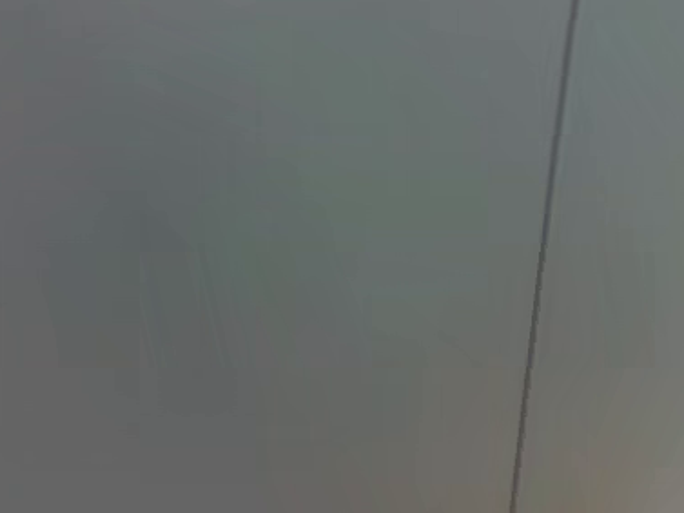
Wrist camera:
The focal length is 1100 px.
Query: Depth of the point at (590, 129) from the viewer?
Result: Maybe 53.3 centimetres.
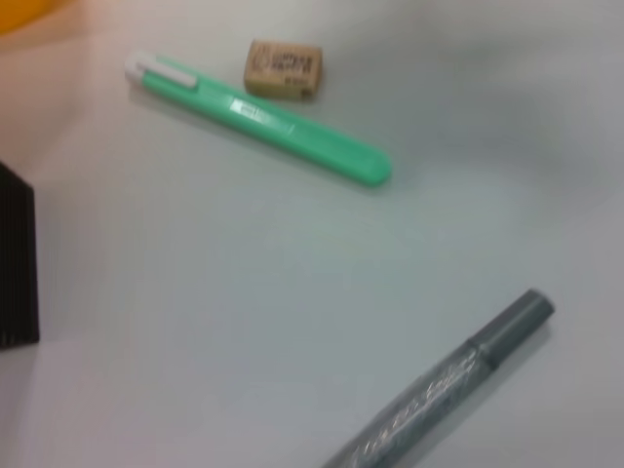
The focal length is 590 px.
Query: Depth of the point at (287, 377) from the viewer?
Result: Maybe 22.7 centimetres.
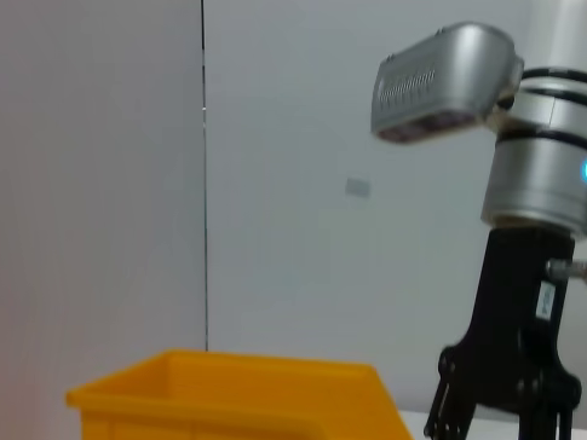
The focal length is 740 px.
Query: Depth of the point at (182, 44) from the viewer?
Result: Maybe 88.6 centimetres.
